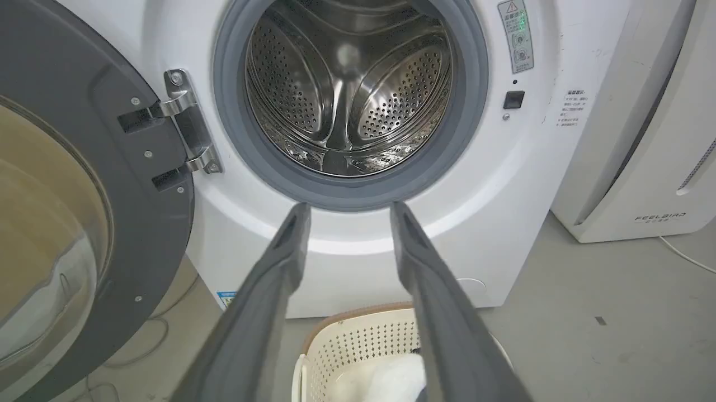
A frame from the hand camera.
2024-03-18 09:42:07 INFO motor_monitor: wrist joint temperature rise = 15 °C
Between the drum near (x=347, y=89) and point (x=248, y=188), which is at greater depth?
drum near (x=347, y=89)
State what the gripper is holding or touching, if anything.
The gripper doesn't appear to be holding anything; its fingers are apart with nothing between their tips.
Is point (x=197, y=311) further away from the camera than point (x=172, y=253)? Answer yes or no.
Yes
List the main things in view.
Front-loading washing machine with open door, perforated basket, white appliance, cable, gripper fingers, grey floor
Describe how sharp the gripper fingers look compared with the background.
Blurry fingers, sharper background
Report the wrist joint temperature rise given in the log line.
The logged wrist joint temperature rise is 15 °C.
